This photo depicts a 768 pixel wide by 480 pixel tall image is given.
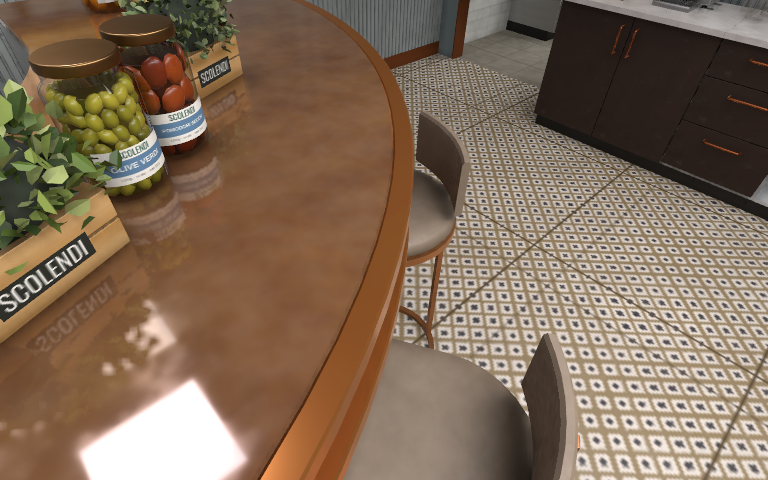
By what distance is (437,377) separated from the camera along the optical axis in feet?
2.909

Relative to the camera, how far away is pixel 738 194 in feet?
8.205

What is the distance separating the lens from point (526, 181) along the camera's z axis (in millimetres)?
2733

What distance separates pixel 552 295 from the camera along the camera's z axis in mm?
2049

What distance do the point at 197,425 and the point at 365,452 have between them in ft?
1.502

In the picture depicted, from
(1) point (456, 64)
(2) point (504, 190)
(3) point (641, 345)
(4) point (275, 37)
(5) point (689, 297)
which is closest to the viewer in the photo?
(4) point (275, 37)

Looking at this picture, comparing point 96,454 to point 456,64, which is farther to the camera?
point 456,64

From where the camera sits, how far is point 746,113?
2.293m

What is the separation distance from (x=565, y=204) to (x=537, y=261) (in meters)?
0.554

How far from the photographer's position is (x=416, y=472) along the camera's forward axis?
75.1 centimetres

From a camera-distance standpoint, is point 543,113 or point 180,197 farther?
point 543,113

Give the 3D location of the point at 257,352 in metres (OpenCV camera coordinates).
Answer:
(-0.128, 0.114, 0.447)

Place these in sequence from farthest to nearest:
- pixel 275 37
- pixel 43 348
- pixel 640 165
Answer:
pixel 640 165, pixel 275 37, pixel 43 348

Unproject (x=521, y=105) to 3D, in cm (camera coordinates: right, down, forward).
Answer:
(109.8, -107.4, 352.0)

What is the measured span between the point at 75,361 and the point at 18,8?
4.532ft

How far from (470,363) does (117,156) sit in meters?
0.728

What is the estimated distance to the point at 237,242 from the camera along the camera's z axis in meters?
0.567

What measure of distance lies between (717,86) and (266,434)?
2870 millimetres

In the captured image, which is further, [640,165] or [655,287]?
[640,165]

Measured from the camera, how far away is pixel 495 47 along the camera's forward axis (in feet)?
14.752

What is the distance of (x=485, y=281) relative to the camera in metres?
2.105

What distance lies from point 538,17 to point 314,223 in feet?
16.174

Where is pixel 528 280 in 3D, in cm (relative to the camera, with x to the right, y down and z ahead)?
(69.4, 19.4, 211.6)
